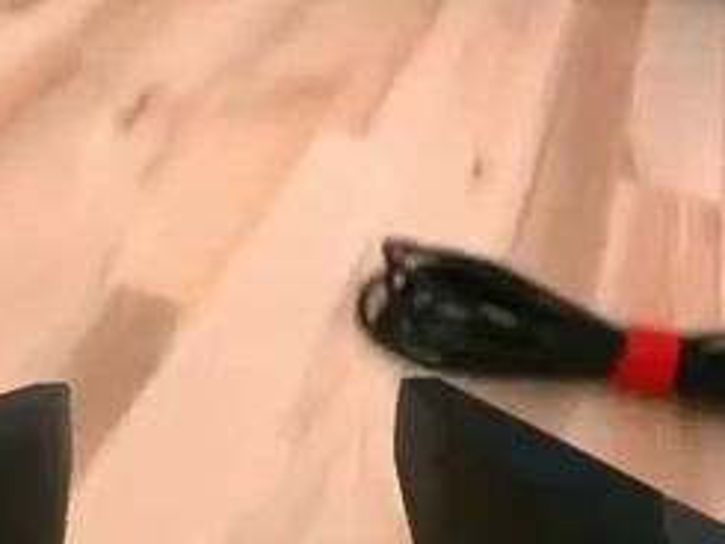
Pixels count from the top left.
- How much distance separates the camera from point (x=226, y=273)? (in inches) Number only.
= 14.4
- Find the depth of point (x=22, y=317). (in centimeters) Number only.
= 32.4
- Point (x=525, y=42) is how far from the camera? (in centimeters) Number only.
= 56.9
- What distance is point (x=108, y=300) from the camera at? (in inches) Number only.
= 13.4
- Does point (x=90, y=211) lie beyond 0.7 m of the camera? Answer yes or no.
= no
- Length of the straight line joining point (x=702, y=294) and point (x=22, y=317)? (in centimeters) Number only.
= 26.6
